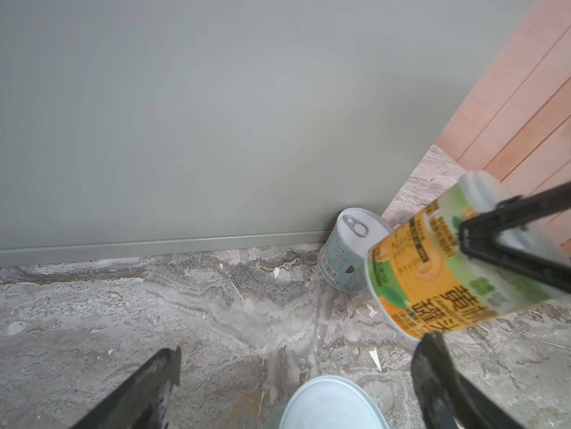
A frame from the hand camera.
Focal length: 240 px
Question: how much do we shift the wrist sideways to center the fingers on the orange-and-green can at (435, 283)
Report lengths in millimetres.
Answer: 84 millimetres right

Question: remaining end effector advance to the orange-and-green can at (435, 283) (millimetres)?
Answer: 46 millimetres

